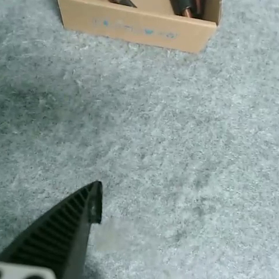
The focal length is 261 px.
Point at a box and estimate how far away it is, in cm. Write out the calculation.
Pixel: (138, 24)
Endpoints: (64, 26), (217, 26)
Size in the image = 217 - 64 = 153 px
Actual size ≈ 15.6 cm
Distance from the camera = focal length · actual size / size in the image = 261 · 15.6 / 153 = 26.6 cm
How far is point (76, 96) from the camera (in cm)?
27.4
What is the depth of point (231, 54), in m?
0.299
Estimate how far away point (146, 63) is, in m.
0.288
